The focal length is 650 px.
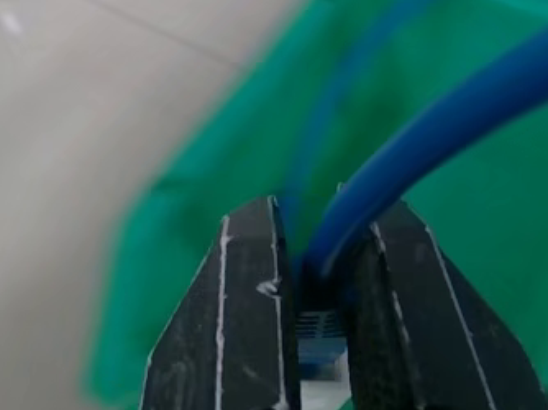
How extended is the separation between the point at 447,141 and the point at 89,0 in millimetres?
301

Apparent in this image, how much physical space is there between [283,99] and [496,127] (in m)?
0.144

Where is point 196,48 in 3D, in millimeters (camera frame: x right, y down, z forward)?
(-37, -74, 298)

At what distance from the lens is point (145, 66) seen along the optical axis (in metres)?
0.297

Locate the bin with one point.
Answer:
(173, 274)

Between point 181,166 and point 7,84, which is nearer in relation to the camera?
point 181,166

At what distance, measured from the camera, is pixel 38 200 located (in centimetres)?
26.7

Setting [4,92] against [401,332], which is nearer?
[401,332]

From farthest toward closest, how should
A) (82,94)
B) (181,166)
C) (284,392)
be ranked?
(82,94), (181,166), (284,392)

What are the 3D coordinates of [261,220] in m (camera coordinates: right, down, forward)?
(-0.002, 0.002, 0.082)

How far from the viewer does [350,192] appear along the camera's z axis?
74 millimetres

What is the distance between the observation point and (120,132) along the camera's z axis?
0.280 m

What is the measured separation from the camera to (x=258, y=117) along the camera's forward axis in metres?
0.195

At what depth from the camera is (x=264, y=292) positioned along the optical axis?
0.071 metres

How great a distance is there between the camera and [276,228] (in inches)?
3.18

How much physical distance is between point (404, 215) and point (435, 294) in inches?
0.53

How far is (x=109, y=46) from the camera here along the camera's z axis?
0.306 metres
